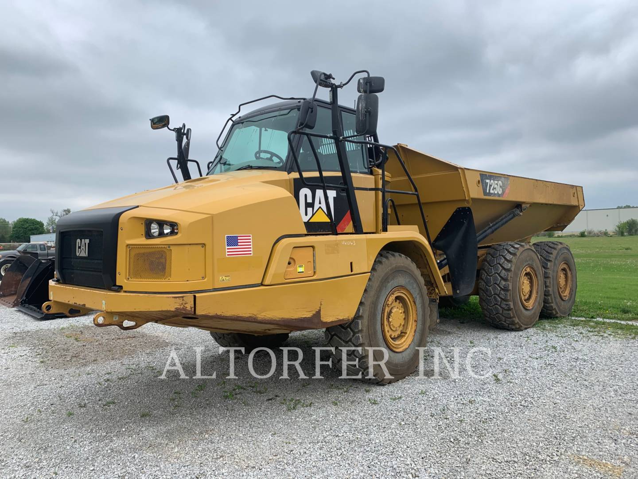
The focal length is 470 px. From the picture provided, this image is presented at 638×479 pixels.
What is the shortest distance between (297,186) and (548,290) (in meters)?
5.38

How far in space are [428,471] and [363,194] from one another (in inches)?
104

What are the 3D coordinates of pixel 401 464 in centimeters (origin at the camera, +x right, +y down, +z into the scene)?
(54, 148, 312)

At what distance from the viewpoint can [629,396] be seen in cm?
418

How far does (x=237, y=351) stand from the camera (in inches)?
234

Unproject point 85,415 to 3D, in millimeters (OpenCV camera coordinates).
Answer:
(-2007, 1512, 4070)

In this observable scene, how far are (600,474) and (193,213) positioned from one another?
3116 millimetres

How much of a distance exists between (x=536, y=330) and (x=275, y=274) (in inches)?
196

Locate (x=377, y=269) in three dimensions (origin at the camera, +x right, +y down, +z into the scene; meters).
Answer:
(0.55, 0.29, 4.46)

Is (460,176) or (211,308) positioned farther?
(460,176)

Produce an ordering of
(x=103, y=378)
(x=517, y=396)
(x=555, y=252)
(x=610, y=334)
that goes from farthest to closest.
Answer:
(x=555, y=252) > (x=610, y=334) > (x=103, y=378) > (x=517, y=396)

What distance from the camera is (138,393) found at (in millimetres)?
4574

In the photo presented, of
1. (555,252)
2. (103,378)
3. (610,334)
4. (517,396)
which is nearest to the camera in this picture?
(517,396)

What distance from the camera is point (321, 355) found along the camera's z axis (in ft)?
18.7

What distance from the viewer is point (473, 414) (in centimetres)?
387

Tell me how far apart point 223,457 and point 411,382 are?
2.11m

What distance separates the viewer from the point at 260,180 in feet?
13.1

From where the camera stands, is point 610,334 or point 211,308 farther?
point 610,334

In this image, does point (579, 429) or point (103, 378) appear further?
point (103, 378)

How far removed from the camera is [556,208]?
8.75 meters

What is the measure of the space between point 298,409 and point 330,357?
57.5 inches

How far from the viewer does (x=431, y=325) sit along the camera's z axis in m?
5.45

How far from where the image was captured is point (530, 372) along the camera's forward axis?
193 inches
